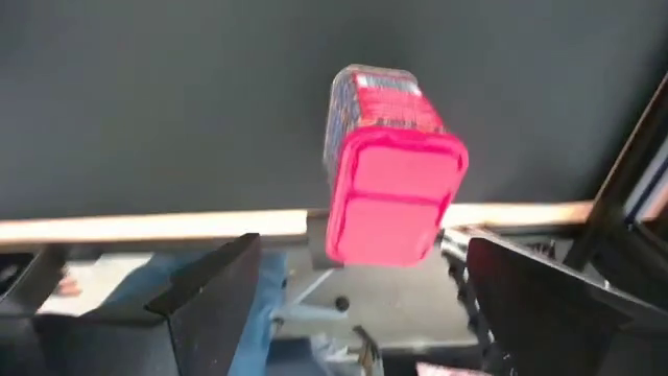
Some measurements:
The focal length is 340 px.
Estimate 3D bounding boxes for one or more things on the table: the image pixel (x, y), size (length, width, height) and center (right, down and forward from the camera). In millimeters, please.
pink plastic container: [394, 168], [67, 51, 81], [20, -17, 168] mm

